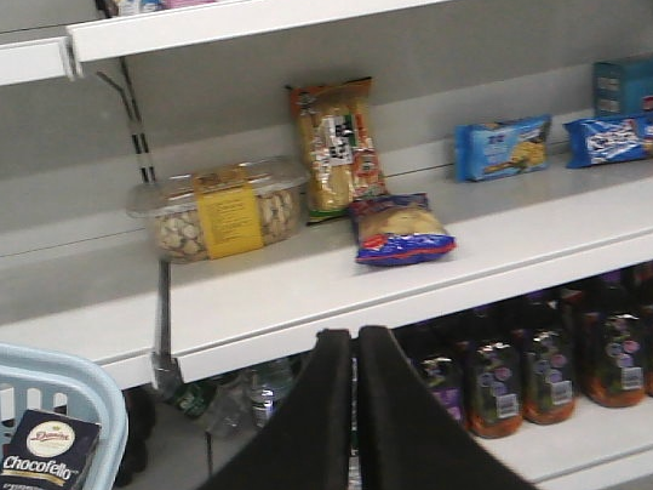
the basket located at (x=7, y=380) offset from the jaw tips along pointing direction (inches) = 8.8
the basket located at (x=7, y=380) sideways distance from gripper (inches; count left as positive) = +8.6
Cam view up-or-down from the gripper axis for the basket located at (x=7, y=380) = down
